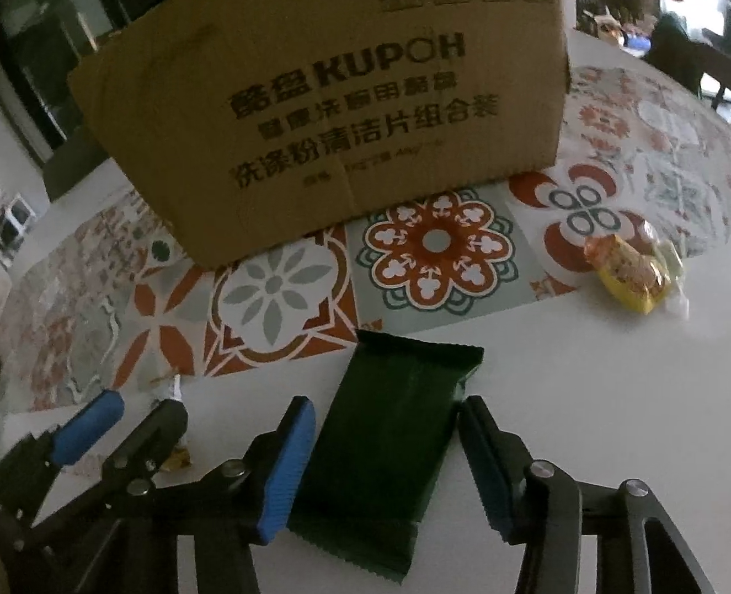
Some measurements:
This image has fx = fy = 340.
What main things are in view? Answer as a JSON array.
["cardboard box", "dark green packet", "yellow and clear wrapped item", "small wrapper", "table", "gripper jaws"]

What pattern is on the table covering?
floral and geometric tile pattern

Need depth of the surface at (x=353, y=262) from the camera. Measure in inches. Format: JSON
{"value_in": 6.9}

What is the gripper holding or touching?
Its open jaws are on either side of a dark green packet, but it isn't clear whether they are gripping it.

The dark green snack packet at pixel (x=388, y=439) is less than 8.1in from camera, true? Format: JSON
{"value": true}

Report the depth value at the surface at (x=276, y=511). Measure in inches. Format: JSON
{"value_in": 2.7}

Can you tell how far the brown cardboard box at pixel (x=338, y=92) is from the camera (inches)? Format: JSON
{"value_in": 4.9}

